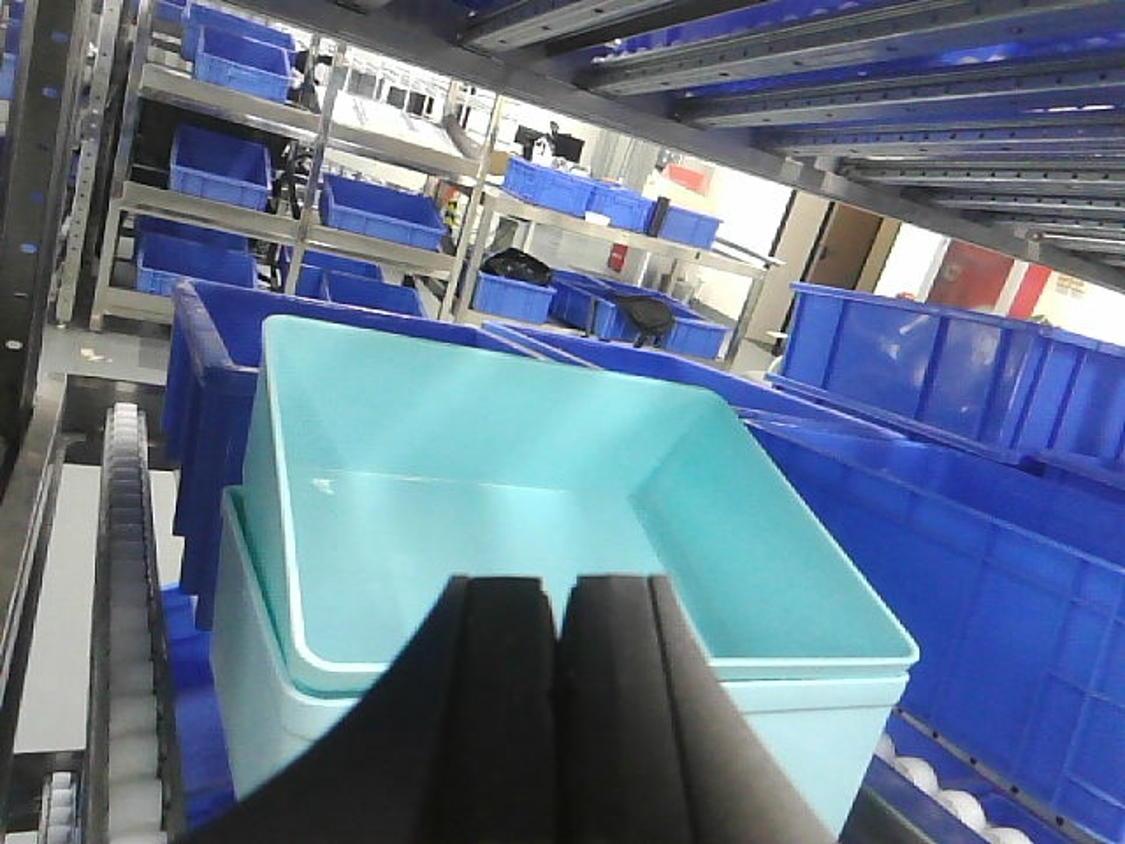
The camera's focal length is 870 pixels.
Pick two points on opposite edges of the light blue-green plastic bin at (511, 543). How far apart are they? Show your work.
Physical size: about 34.4 cm
Opposite edges: (244, 476), (912, 644)
Size in pixels = sqrt((912 - 244)^2 + (644 - 476)^2) = 689 px
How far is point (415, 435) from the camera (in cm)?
55.6
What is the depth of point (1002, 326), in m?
1.02
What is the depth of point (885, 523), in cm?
70.0
